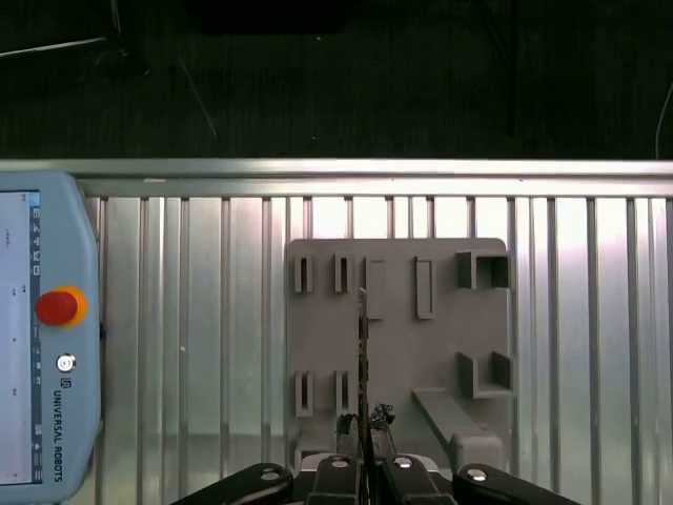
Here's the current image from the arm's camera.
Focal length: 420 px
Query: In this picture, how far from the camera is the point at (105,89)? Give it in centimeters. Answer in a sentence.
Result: It's roughly 119.9 cm from the lens.
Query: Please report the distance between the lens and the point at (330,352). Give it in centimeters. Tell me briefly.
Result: About 39.2 cm from the camera.
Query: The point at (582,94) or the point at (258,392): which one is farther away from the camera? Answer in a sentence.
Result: The point at (582,94) sits farther back.
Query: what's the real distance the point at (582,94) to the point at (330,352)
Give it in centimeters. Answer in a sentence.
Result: I'd say 123.7 cm.
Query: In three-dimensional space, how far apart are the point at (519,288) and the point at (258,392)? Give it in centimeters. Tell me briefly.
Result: 27.1 cm
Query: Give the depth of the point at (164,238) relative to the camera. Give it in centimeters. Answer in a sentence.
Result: The depth is 40.0 cm.
